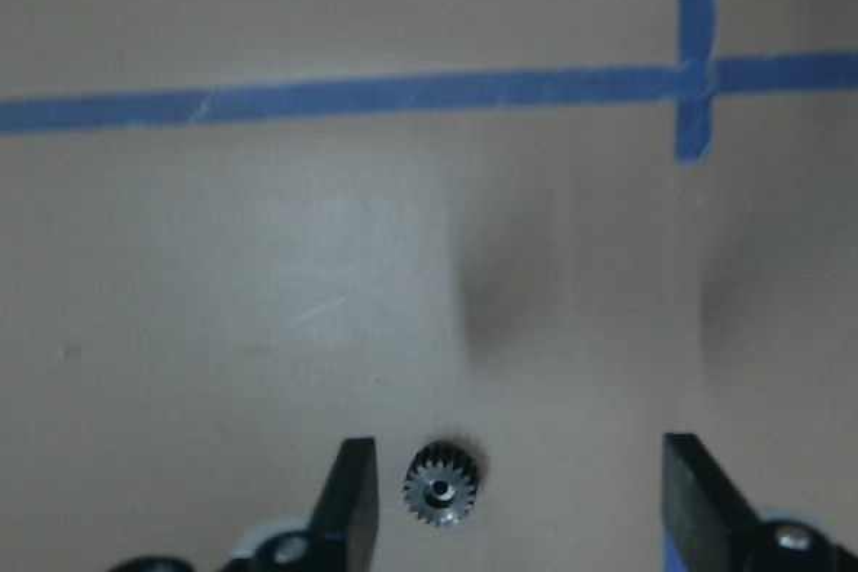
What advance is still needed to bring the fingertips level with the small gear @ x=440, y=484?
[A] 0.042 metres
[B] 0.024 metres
[A] 0.042 metres
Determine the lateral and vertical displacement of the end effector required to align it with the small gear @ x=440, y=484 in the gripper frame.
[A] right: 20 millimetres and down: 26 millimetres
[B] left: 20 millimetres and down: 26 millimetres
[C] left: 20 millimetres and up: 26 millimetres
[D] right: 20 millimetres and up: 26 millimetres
[B] left: 20 millimetres and down: 26 millimetres
